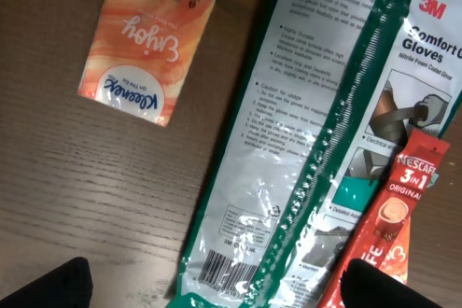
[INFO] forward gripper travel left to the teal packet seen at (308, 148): 10.2cm
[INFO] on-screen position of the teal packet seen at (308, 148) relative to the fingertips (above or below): above
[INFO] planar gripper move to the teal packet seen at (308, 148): 5.9cm right, then 0.1cm up
